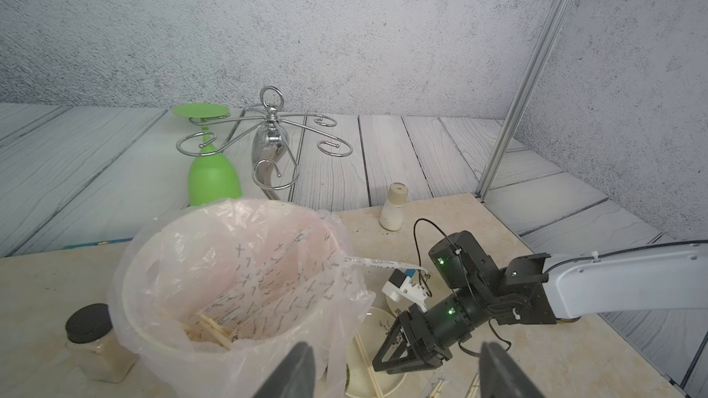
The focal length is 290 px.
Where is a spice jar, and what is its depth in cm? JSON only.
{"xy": [104, 360], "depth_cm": 35.1}
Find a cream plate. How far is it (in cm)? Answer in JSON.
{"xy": [377, 322], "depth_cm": 52.3}
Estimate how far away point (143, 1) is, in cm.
41.2
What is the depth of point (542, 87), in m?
0.830
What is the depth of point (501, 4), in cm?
68.3
